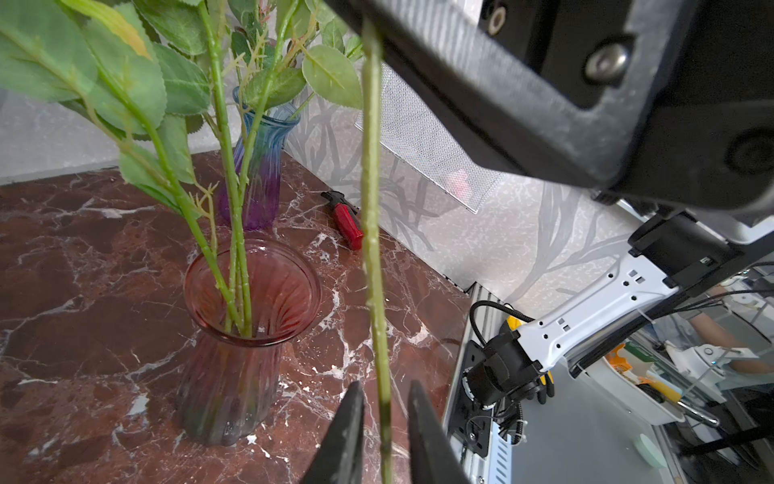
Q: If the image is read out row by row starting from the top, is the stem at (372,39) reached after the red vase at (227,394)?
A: no
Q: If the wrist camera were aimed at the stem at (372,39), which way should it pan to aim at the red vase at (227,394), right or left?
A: left
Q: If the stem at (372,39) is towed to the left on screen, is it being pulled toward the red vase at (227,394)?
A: yes
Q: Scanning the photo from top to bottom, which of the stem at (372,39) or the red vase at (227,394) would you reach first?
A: the stem
